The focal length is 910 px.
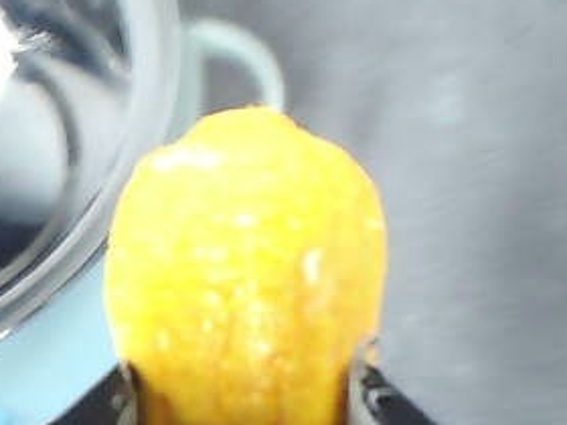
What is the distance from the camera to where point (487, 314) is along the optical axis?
0.424m

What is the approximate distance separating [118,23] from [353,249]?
0.243m

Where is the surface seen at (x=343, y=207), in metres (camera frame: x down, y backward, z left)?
(-0.001, -0.120, -0.008)

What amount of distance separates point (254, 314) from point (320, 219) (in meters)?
0.015

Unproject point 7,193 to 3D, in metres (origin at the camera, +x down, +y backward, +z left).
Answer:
(-0.009, -0.407, 0.125)

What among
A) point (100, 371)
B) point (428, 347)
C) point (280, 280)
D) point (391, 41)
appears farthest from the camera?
point (391, 41)

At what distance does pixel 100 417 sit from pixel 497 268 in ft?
1.136

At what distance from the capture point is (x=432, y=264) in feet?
1.419

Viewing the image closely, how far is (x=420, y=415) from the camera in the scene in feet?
0.371

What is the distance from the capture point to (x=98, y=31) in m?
0.367

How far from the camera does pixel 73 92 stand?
0.408 metres

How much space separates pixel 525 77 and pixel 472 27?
0.039 metres

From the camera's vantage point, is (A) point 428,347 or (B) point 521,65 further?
(B) point 521,65

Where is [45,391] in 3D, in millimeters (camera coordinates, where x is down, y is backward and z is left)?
(67, -339, 89)

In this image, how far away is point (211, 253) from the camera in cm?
11.3

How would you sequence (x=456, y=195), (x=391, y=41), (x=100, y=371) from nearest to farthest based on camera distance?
1. (x=100, y=371)
2. (x=456, y=195)
3. (x=391, y=41)

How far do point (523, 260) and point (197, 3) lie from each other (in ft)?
0.697

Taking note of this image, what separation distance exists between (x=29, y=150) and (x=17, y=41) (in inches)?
1.93

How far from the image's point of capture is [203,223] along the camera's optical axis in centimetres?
11.5

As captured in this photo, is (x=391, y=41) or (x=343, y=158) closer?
(x=343, y=158)

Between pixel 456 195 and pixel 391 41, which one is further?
pixel 391 41

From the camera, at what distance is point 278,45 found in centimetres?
47.3

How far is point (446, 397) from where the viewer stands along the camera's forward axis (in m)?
0.410
